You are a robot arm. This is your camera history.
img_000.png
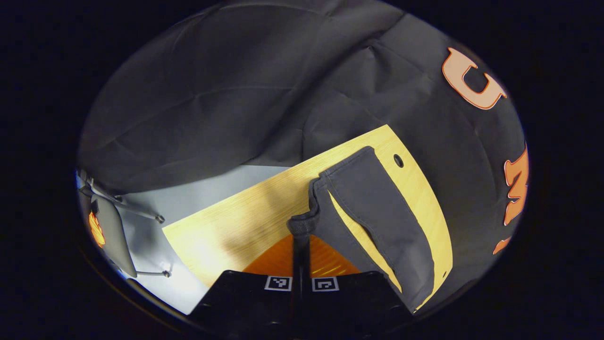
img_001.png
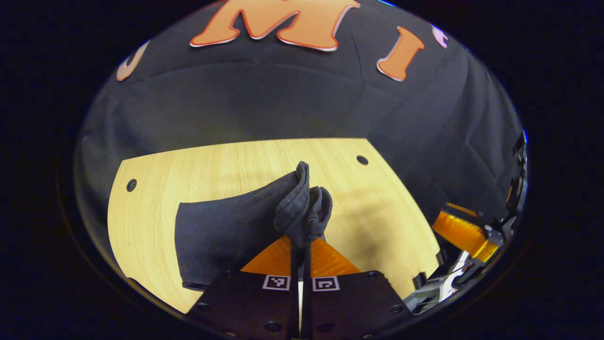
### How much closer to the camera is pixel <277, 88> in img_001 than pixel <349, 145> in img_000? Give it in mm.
62 millimetres

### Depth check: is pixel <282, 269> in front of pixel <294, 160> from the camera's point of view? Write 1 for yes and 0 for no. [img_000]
1

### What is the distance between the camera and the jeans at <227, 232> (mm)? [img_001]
~258 millimetres

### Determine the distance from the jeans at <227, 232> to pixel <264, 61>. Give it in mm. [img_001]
~415 millimetres

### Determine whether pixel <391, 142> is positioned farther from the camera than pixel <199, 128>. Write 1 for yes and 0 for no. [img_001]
1

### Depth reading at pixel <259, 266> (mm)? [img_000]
~83 millimetres

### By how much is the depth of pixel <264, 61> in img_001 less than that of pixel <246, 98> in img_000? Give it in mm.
247 millimetres

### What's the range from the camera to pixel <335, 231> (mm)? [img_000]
~242 millimetres

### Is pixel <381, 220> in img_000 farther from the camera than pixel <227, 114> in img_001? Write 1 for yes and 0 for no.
0

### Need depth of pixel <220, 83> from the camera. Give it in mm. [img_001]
~253 millimetres

